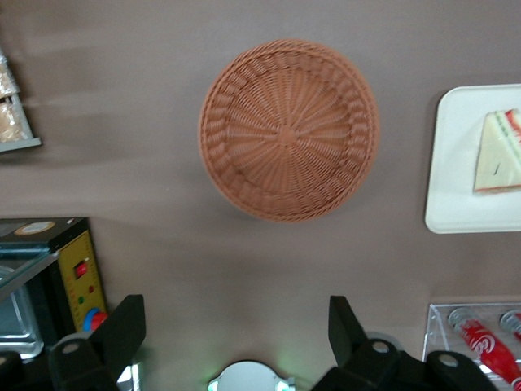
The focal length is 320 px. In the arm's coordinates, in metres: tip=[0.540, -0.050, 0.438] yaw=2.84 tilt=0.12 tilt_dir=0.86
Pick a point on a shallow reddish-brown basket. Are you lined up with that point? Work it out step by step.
Shallow reddish-brown basket: at (290, 126)
Going straight down, the gripper lands at: (265, 164)
Offset right in the picture: about 0.043 m
Offset up in the picture: about 0.067 m
Picture right, in the arm's axes = (cos(yaw), sin(yaw)) = (cos(2.84), sin(2.84)) = (-0.955, 0.297)
Picture up, in the arm's axes = (-sin(yaw), cos(yaw)) = (-0.297, -0.955)
Move = offset right * picture right + offset up * picture up = 0.043 * (-0.955, 0.297) + 0.067 * (-0.297, -0.955) = (-0.061, -0.051) m
Goal = tip + move = (0.540, -0.050) + (-0.061, -0.051) = (0.479, -0.101) m
Distance to move = sqrt((-0.061)^2 + (-0.051)^2) = 0.080 m
Lined up (within 0.02 m)? 0.080 >= 0.02, so no
